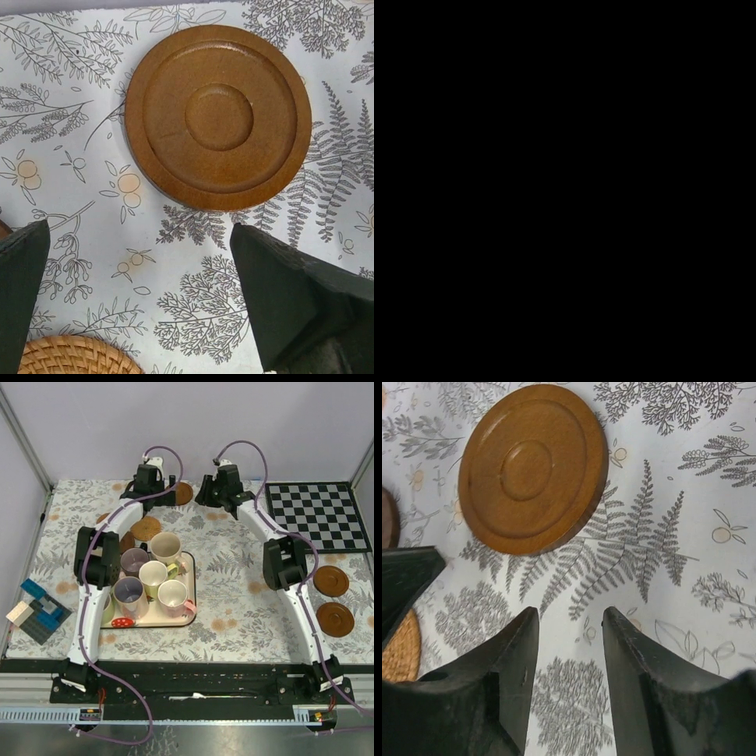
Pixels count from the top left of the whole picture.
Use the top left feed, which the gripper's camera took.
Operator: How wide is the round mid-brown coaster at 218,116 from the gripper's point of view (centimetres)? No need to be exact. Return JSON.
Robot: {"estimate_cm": 11}
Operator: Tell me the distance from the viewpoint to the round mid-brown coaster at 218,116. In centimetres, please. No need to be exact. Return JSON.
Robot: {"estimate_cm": 20}
